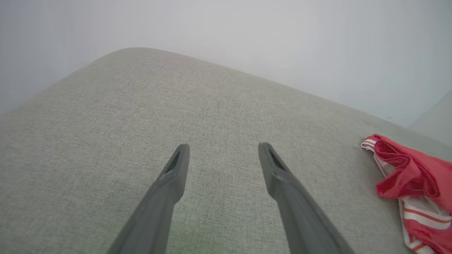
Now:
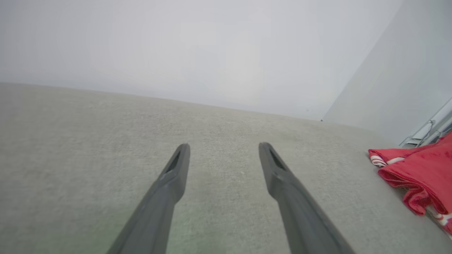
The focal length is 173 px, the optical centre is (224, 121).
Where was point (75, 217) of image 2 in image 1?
[258, 121]
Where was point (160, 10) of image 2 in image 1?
[284, 16]
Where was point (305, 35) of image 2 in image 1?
[405, 44]
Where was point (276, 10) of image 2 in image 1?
[380, 20]
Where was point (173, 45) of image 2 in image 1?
[285, 42]
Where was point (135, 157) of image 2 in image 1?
[277, 105]
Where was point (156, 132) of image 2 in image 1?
[284, 96]
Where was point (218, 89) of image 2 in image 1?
[309, 82]
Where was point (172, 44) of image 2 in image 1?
[284, 41]
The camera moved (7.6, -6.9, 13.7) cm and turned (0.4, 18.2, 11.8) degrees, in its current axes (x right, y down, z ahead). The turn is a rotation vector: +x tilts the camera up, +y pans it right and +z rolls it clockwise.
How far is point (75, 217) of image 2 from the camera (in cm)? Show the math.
Same point in image 1: (258, 121)
Lens distortion: too large to triangulate
Depth by eye ≈ 11.9 cm
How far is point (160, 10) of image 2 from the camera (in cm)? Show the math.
Same point in image 1: (284, 16)
Lens distortion: small
With the camera's turn undone = (284, 16) rotated by (-0.4, -18.2, -11.8) degrees = (206, 17)
Disparity in x = 206 - 160 = 46 px
Pixels from centre = 206 - 224 = -18 px
Depth = (focal length × move right - pixels from centre × move ahead) / disparity = (173 × 7.6 - (-18) × 13.7) / 46 = (1314.8 - (-246.6)) / 46 = 1561.4 / 46 = 33.9 cm
